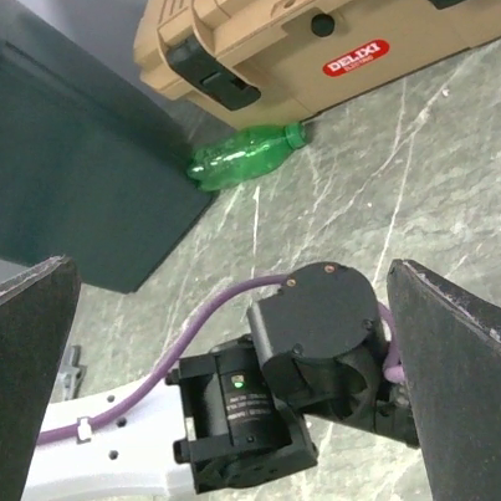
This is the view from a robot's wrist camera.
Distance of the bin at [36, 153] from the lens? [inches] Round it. 24 in
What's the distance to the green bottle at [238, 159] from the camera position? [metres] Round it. 0.69 m
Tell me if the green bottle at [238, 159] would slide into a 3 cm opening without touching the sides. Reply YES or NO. NO
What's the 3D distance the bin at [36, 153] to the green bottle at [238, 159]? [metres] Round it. 0.24 m
